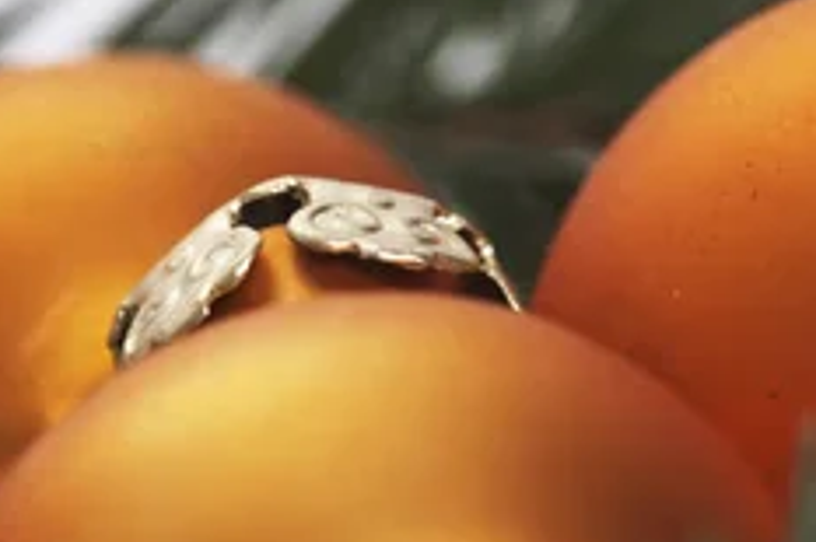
[request] Calculate the distance from the ornament metal cap at pixel column 309, row 229 to pixel column 302, row 246.
[reply] 0.1 cm
[request] need distance pixel column 541, row 505 to pixel column 653, row 435
[reply] 1.0 cm
[request] Which is nearest the camera out of pixel column 653, row 435 and the ornament metal cap at pixel column 309, row 229?
Options: pixel column 653, row 435 | the ornament metal cap at pixel column 309, row 229
[reply] pixel column 653, row 435
[request] What's the depth of pixel column 555, row 480 in this frame?
Options: 8.9 cm | 18.0 cm
[reply] 18.0 cm
[request] How far off is pixel column 541, row 505 from whoever took this picture?
Options: 17.8 cm | 8.9 cm
[reply] 17.8 cm
[request] How far does the camera sit from pixel column 302, row 246?
Options: 21.4 cm | 10.5 cm
[reply] 21.4 cm
